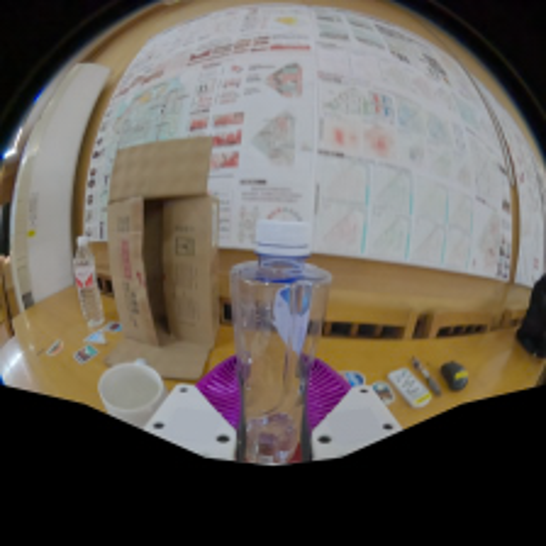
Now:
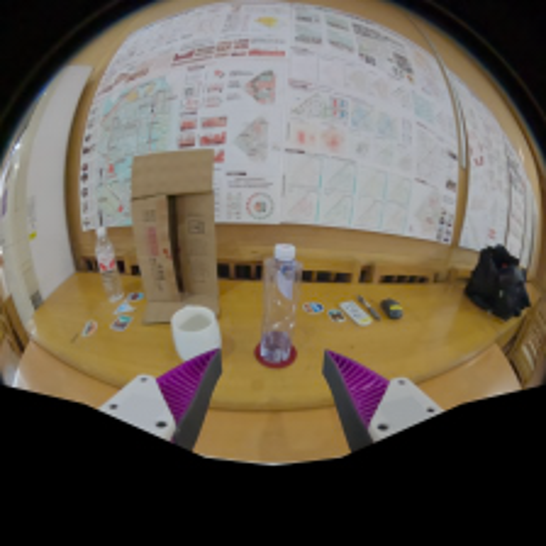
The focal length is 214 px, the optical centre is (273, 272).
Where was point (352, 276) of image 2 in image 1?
[404, 330]
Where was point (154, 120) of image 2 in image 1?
[163, 121]
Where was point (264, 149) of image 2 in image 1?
[290, 150]
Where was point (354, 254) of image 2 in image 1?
[409, 300]
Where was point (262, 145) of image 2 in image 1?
[287, 144]
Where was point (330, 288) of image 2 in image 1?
[373, 348]
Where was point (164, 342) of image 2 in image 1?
hidden
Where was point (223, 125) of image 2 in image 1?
[238, 122]
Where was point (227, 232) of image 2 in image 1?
[240, 262]
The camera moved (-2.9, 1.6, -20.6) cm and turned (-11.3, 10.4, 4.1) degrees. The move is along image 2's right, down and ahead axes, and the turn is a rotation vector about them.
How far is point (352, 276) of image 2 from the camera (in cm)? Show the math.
Match in image 1: (404, 330)
Lens distortion: too large to triangulate
Estimated depth ≈ 75.1 cm
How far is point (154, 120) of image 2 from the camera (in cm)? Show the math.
Match in image 1: (163, 121)
Lens distortion: too large to triangulate
Estimated depth ≈ 49.3 cm
